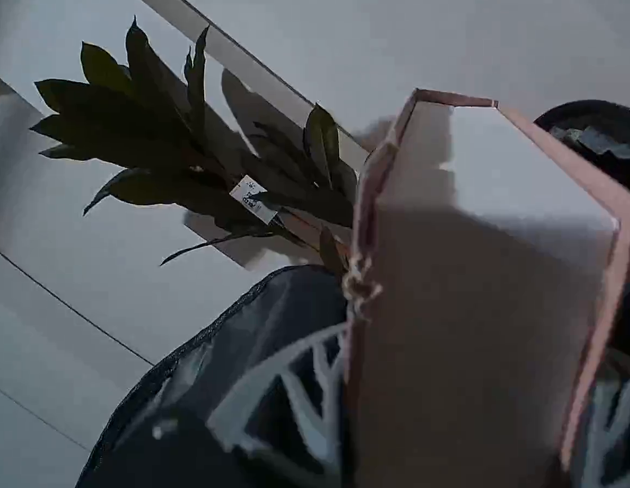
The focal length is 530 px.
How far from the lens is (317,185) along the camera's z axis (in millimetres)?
1494

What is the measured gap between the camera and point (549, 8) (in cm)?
133.6

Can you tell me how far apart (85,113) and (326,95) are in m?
0.677

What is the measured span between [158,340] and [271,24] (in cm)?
130.6

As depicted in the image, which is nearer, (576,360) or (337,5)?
(576,360)

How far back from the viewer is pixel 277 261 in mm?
1744

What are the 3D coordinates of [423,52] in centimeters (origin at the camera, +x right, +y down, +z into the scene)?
(29.6, -56.0, 149.4)

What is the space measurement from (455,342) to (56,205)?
86.18 inches

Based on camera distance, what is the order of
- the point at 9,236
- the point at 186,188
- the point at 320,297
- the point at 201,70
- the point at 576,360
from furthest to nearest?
the point at 9,236, the point at 186,188, the point at 201,70, the point at 320,297, the point at 576,360

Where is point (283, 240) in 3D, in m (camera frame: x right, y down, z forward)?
(-0.103, -0.005, 1.695)

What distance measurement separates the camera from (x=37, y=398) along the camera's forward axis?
2.264m

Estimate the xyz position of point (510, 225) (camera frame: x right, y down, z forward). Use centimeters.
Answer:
(3.0, -0.2, 8.0)

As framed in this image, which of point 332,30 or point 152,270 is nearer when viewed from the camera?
point 332,30

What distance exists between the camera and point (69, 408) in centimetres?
225.8

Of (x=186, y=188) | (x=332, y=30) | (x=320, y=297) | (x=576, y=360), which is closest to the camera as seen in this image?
(x=576, y=360)

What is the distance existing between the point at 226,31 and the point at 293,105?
1.027 feet

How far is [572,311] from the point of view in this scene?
0.081 m

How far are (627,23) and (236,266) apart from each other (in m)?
1.489

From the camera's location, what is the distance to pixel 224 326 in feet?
1.089

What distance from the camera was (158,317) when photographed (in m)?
2.184

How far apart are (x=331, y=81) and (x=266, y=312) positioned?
141.5 cm

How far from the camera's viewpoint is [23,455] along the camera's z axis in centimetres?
216.3

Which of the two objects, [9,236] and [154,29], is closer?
[154,29]
